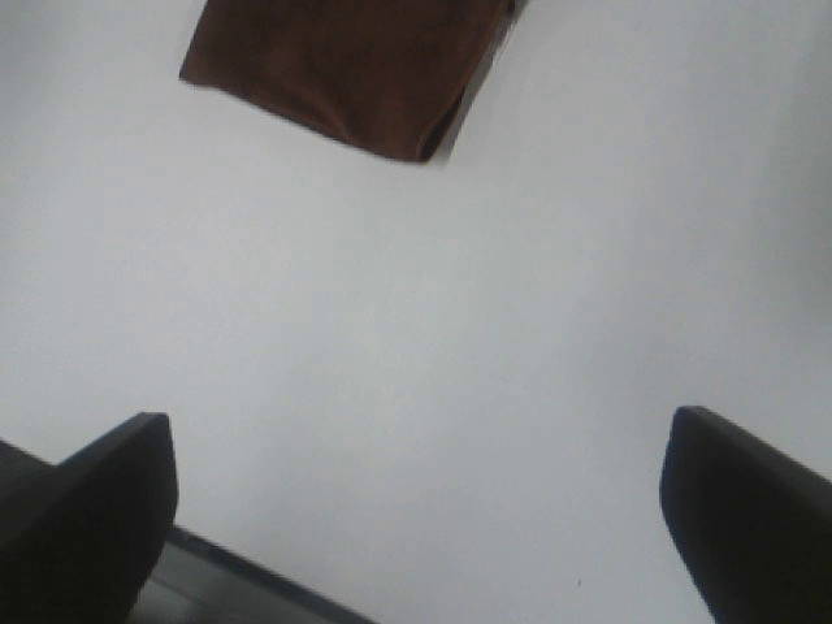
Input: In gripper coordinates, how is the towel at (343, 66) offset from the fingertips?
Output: 1.4 in to the left, then 2.3 in up, then 11.6 in forward.
